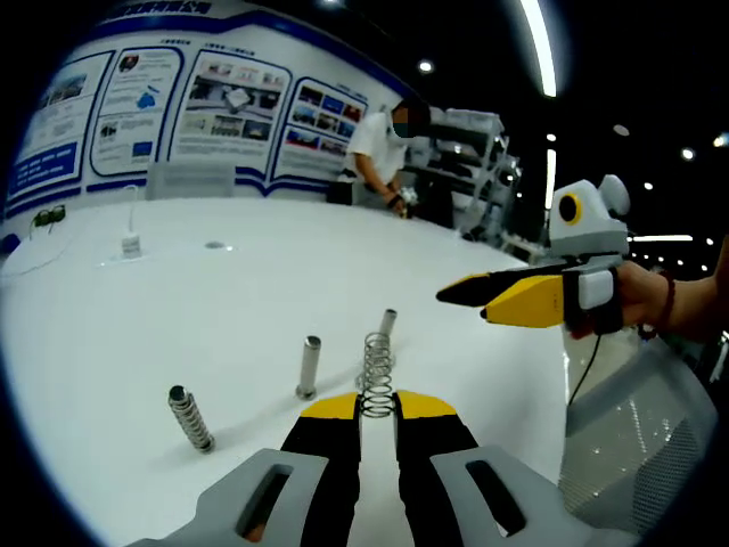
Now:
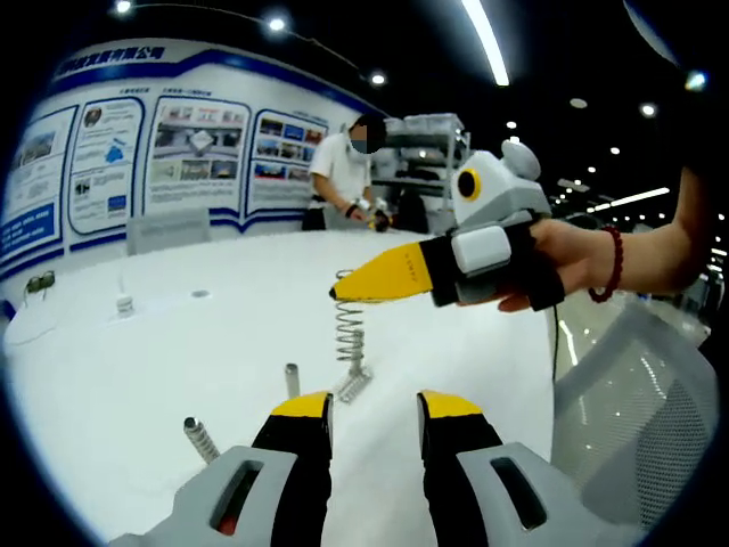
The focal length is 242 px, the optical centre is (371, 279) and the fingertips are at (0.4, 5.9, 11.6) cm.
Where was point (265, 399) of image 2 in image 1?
[272, 374]
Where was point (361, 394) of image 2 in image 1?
[382, 383]
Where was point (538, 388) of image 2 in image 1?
[553, 406]
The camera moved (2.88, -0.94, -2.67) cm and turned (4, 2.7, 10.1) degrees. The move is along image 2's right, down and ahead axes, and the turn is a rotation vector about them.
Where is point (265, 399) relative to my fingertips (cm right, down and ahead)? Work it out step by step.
Match in image 1: (272, 374)
Lens distortion: too large to triangulate
Estimated depth ≈ 20.6 cm
Right of the camera ≈ -10.6 cm
Down from the camera ≈ 12.1 cm
Offset = (right, down, depth) - fingertips = (-10.6, 12.1, 20.6) - (0.4, 5.9, 11.6) = (-11.0, 6.2, 9.0) cm
Would closing now pinch that exact spot? no
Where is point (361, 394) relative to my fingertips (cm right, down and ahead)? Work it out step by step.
Match in image 1: (382, 383)
Lens distortion: too large to triangulate
Estimated depth ≈ 23.5 cm
Right of the camera ≈ -1.0 cm
Down from the camera ≈ 12.2 cm
Offset = (right, down, depth) - fingertips = (-1.0, 12.2, 23.5) - (0.4, 5.9, 11.6) = (-1.4, 6.3, 11.9) cm
Would closing now pinch that exact spot? no
